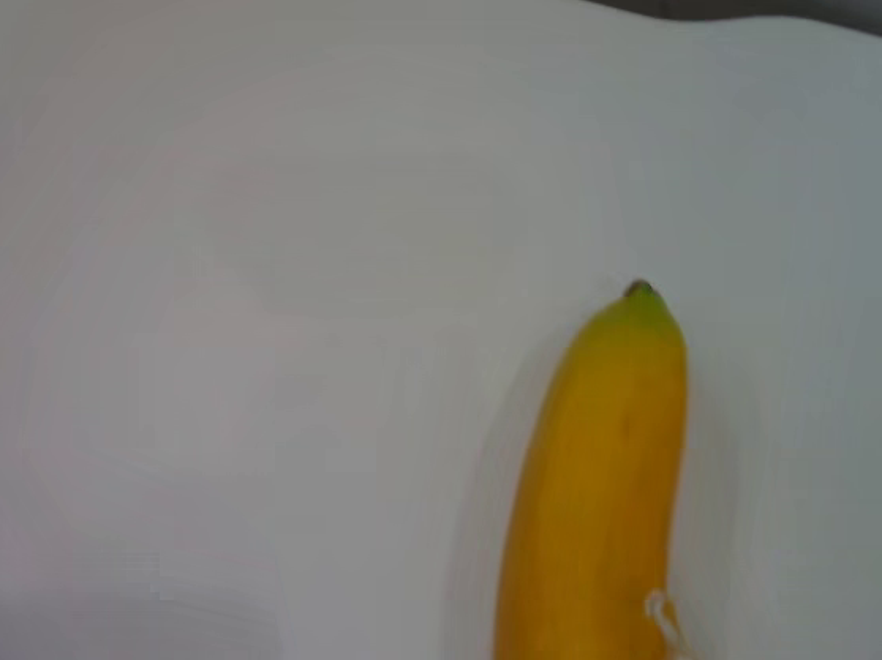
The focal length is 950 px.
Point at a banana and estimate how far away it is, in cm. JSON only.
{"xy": [585, 555], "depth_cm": 22.7}
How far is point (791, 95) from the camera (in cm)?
35.5
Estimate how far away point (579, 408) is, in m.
0.25
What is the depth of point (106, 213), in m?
0.33
